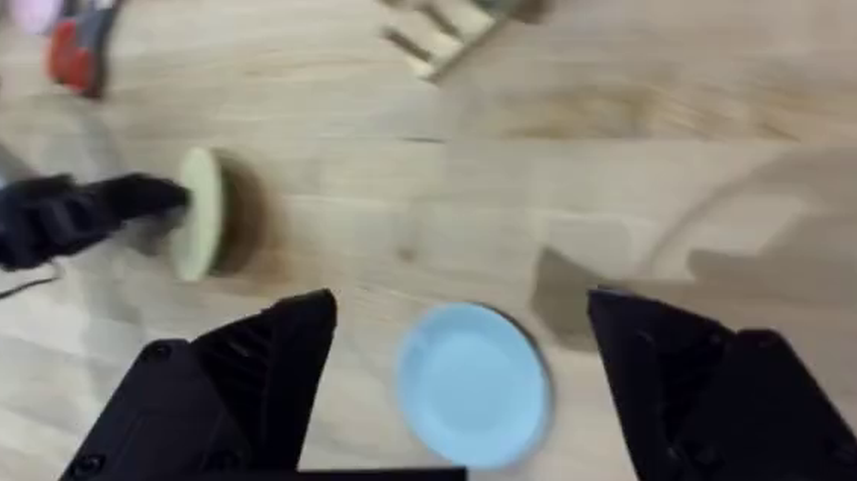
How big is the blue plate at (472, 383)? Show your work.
True span ≈ 11.7 cm
Edges: (474, 302), (474, 468)
Span in pixels = 468 - 302 = 166 px
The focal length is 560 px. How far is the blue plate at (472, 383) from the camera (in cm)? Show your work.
Distance = focal length · true span / span in pixels = 560 · 11.7 / 166 = 39.5 cm
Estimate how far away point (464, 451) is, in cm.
39.5
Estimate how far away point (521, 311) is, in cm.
37.9
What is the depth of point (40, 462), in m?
0.639
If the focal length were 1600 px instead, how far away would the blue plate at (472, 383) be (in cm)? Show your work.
Distance = focal length · true span / span in pixels = 1600 · 11.7 / 166 = 112.8 cm
